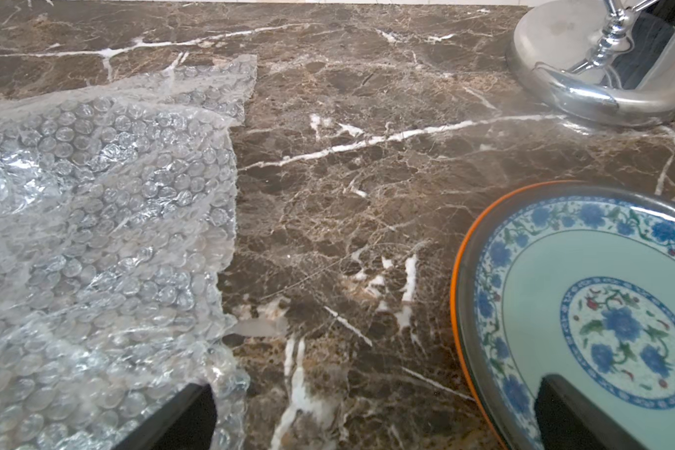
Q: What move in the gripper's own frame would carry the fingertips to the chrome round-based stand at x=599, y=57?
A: 17.2 cm to the right, 6.9 cm up, 21.8 cm forward
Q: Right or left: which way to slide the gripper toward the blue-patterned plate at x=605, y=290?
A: right
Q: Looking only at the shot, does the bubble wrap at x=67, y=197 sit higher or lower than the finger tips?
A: higher
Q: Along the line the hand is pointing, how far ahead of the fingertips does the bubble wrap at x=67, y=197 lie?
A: ~12.6 cm
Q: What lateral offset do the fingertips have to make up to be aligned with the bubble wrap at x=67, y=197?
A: 19.6 cm to the left
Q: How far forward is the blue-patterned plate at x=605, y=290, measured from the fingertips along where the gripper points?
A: ~6.4 cm
